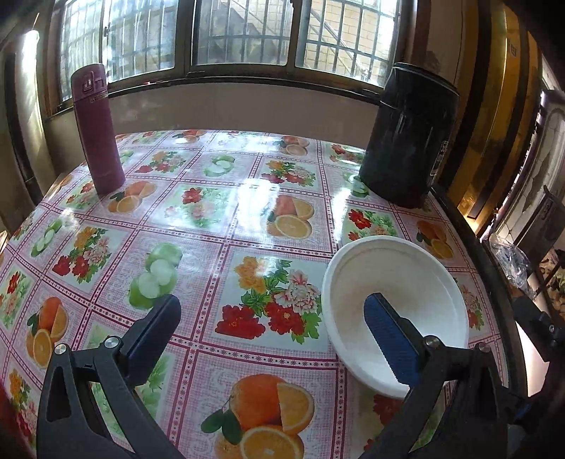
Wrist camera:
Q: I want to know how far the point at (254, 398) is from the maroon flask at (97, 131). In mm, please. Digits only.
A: 391
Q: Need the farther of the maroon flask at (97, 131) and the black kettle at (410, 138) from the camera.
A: black kettle
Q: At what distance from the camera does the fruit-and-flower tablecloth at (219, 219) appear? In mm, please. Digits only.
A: 269
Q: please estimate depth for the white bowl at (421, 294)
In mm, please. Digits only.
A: 177
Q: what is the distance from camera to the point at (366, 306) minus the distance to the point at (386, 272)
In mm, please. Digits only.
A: -87
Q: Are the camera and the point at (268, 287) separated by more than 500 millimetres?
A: no
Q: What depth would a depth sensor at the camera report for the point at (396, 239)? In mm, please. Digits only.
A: 189
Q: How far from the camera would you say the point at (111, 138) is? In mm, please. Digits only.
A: 258
